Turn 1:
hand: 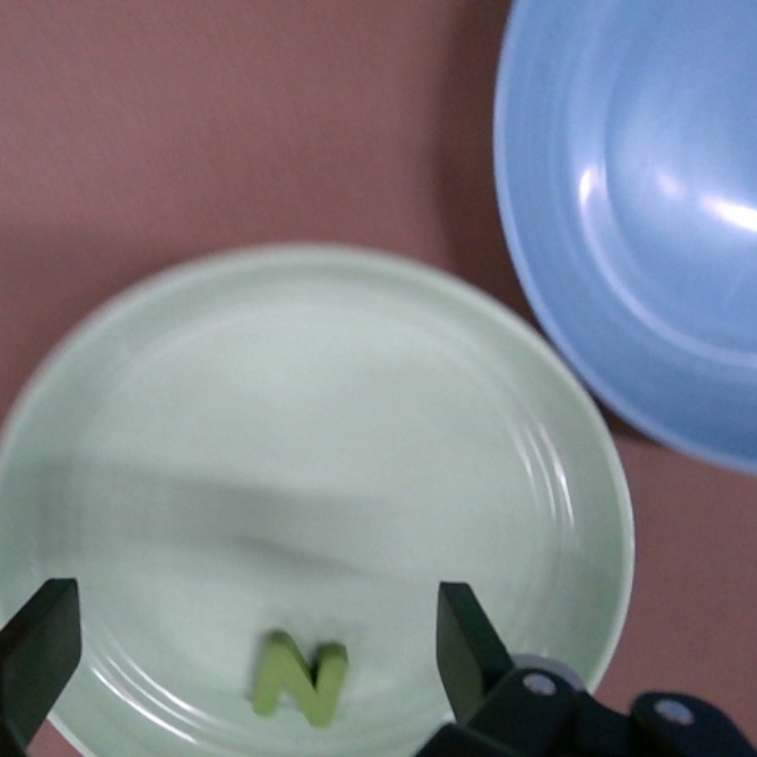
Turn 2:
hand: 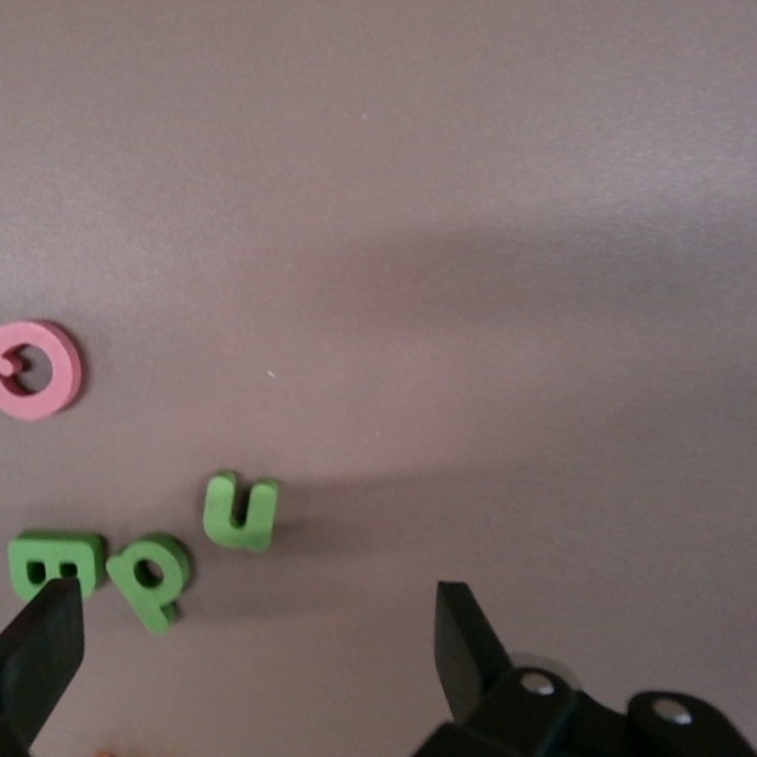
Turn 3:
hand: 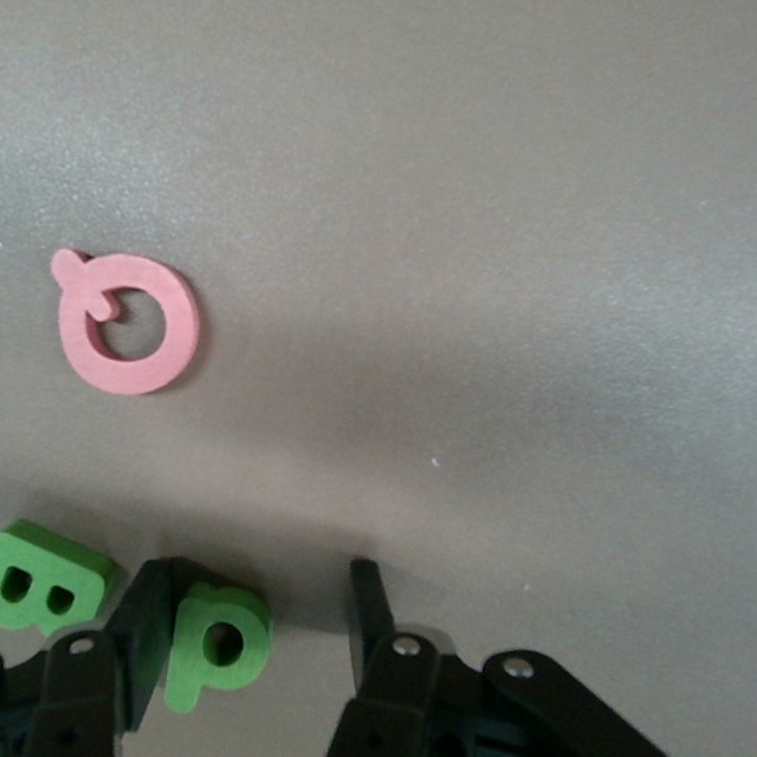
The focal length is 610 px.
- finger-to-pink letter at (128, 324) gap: 0.084 m.
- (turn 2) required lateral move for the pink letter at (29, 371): Left.
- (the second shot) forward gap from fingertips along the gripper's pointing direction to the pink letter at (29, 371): 0.050 m.
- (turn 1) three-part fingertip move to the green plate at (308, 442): 0.014 m to the right, 0.040 m up, 0.038 m forward.
